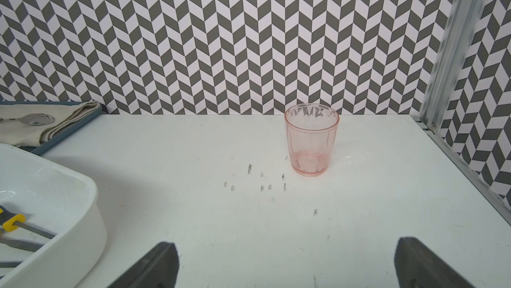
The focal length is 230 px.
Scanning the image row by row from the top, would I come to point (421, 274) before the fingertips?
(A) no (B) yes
(A)
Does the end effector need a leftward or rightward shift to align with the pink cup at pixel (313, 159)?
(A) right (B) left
(A)
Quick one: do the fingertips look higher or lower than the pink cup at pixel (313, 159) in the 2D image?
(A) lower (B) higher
(A)
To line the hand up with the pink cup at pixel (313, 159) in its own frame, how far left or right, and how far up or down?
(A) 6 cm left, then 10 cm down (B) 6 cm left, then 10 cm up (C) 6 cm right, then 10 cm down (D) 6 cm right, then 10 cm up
(C)
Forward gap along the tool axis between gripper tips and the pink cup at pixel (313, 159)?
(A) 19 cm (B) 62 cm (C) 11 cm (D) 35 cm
(A)
